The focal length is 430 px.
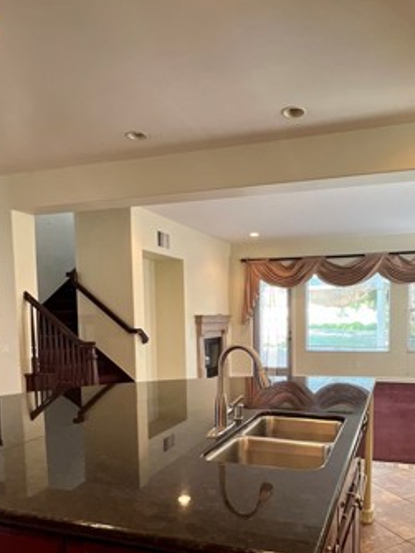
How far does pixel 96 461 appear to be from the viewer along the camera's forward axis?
132cm

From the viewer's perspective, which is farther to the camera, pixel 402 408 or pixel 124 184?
pixel 402 408

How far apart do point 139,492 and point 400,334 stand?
7.62 m

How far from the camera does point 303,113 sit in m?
3.26

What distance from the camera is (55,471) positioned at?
49.1 inches

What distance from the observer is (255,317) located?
8559 mm

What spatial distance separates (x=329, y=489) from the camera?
987mm

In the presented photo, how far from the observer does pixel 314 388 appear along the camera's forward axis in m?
2.34

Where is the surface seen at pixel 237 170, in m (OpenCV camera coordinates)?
(0.29, -0.86, 3.89)

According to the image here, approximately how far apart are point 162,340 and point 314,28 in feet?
16.8

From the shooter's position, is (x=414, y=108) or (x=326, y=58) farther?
(x=414, y=108)

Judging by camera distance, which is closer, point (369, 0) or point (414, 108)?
point (369, 0)

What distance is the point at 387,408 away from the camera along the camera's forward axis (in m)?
5.52

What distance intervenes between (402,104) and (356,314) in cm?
563

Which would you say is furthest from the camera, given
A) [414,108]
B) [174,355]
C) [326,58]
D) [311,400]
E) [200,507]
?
[174,355]

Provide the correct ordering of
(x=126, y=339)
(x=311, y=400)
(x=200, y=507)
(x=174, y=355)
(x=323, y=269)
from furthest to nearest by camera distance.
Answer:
(x=323, y=269) → (x=174, y=355) → (x=126, y=339) → (x=311, y=400) → (x=200, y=507)

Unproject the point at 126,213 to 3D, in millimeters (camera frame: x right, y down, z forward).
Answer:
(-925, -682, 5610)

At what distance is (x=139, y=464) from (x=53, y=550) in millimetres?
353

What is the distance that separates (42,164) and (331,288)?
560 cm

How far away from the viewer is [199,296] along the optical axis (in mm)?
7330

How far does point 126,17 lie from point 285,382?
2082mm

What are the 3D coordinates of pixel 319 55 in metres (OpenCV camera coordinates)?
(0.65, -1.20, 2.58)

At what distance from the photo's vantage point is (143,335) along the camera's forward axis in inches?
214
